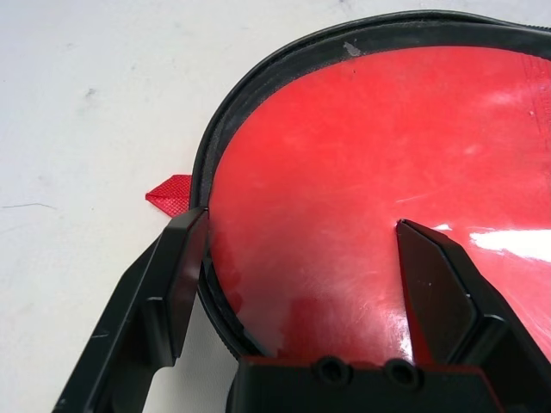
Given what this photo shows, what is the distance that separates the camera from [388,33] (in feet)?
0.521

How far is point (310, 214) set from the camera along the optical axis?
0.132 m

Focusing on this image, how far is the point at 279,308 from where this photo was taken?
0.120 metres

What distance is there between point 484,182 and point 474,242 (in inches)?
0.99

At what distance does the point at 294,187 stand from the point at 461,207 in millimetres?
64

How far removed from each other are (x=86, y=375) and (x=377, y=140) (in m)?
0.126

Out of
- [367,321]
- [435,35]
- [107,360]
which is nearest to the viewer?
[107,360]

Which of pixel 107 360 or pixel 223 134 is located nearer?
pixel 107 360

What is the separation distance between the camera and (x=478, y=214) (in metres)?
0.127

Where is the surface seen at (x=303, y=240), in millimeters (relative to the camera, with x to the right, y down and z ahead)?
(10, 12, 127)

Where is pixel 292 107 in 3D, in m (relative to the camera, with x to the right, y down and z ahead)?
(0.008, -0.046, 0.155)

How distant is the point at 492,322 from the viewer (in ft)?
0.253

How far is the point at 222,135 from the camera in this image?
0.499ft

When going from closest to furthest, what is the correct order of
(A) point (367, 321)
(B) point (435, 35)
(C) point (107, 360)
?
(C) point (107, 360) → (A) point (367, 321) → (B) point (435, 35)

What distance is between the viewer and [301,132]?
0.149 meters

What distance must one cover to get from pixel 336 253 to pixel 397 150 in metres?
0.052

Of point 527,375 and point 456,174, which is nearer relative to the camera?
point 527,375

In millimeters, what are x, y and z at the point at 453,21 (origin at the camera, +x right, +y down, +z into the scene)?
(83, -88, 158)

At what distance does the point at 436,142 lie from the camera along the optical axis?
0.139 m

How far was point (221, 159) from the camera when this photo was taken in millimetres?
149

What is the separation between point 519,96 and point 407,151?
54 millimetres

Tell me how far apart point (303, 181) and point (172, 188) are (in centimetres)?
6.8
